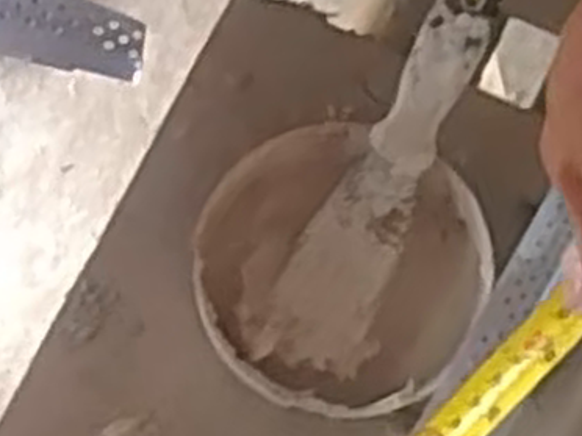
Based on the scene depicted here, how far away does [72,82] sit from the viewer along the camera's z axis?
2071 millimetres

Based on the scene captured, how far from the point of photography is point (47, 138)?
2.038 meters

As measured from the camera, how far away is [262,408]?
616 millimetres

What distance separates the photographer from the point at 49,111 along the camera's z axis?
2.050 metres

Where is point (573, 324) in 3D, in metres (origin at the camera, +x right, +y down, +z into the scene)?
(0.089, 0.034, 0.395)

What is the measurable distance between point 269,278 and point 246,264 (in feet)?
0.049

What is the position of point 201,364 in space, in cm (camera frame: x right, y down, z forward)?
(-4.7, 7.6, 61.8)

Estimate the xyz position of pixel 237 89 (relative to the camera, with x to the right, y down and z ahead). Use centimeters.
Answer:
(-3.0, -7.0, 64.8)

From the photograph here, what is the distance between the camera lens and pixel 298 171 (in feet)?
2.087

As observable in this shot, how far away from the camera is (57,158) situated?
2.039 meters

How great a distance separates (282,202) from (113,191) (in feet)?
4.839

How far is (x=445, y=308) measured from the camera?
24.58 inches

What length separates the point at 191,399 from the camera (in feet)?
2.013

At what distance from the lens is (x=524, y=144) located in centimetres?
71.6

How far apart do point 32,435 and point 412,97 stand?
25.7 centimetres
